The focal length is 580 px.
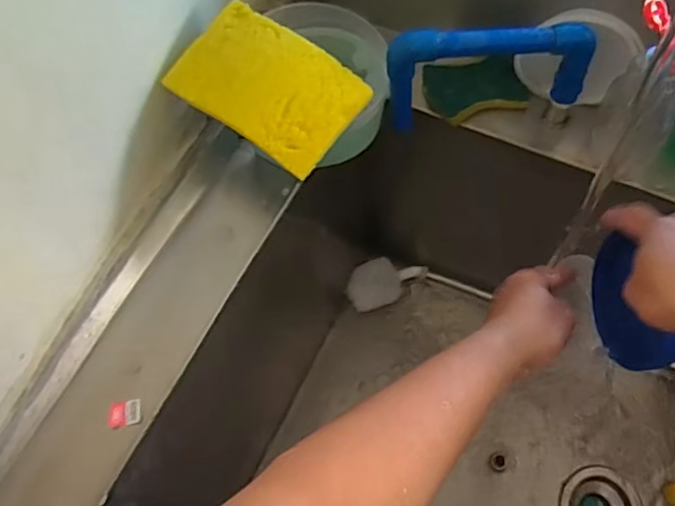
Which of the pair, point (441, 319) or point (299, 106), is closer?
point (299, 106)

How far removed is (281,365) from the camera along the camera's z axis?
2.775ft

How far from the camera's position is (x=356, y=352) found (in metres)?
0.882

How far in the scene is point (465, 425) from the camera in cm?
36.1

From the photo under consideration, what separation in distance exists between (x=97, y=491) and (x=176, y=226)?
0.721 ft

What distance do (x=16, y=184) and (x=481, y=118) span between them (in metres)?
0.397

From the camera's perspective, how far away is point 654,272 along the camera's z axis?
0.365m

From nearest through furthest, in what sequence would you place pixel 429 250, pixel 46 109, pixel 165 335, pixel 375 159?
pixel 46 109 < pixel 165 335 < pixel 375 159 < pixel 429 250

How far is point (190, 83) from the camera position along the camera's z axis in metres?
0.489

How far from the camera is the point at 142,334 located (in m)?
0.500

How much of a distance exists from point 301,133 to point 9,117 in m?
0.192

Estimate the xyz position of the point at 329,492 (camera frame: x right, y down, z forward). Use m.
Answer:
(-0.002, 0.118, 0.291)

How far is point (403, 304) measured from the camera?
90.0 centimetres

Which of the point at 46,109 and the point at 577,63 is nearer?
the point at 46,109

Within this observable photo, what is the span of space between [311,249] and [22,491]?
46.2 cm

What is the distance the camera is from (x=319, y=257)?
0.853 m

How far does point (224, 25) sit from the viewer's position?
0.505 meters

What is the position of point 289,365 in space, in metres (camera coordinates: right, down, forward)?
(-0.064, 0.161, 0.856)

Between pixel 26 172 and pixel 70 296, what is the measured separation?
0.111 m

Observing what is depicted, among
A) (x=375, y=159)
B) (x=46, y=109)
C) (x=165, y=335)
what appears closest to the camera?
(x=46, y=109)

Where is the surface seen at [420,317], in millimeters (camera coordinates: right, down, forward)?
(131, 99, 884)

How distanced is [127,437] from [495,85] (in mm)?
452

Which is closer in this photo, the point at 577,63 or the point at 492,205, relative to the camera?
the point at 577,63
